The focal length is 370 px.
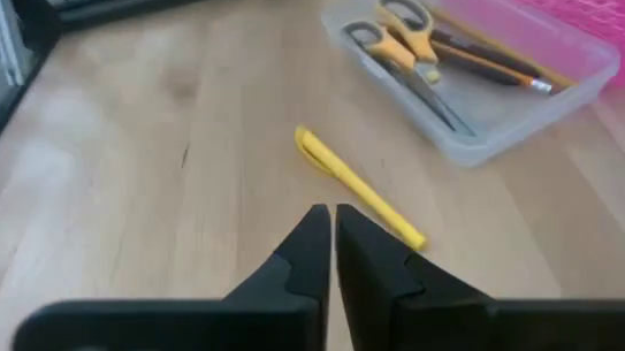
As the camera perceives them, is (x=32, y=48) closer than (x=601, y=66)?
No

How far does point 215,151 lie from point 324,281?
27.1 cm

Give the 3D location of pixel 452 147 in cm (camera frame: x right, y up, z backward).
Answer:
(9.5, 1.9, -25.4)

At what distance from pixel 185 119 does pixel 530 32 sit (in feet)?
1.016

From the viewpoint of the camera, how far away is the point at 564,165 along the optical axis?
0.252 meters

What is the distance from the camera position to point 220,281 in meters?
0.246

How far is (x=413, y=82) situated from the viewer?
1.027ft

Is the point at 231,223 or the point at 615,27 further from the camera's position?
the point at 615,27

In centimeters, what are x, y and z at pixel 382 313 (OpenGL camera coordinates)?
(1.3, -2.6, -7.0)

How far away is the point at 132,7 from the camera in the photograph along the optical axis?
1.630 feet

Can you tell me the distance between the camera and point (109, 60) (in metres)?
0.449

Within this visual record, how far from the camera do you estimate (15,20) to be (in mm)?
457

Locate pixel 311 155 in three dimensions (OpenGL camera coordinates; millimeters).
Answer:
(-1, 16, -293)

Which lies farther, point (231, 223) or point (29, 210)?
point (29, 210)

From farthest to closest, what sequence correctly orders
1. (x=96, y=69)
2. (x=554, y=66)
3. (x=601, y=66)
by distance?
(x=96, y=69) > (x=554, y=66) > (x=601, y=66)

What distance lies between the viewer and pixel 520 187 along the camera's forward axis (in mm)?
249

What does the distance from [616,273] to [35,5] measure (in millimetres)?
663

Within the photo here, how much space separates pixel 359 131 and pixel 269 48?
163 millimetres

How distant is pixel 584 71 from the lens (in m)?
0.275

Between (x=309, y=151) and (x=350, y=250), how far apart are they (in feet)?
0.688

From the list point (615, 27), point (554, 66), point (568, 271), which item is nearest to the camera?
point (568, 271)

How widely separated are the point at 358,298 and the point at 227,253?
0.187 m

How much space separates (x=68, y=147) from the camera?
1.178 ft
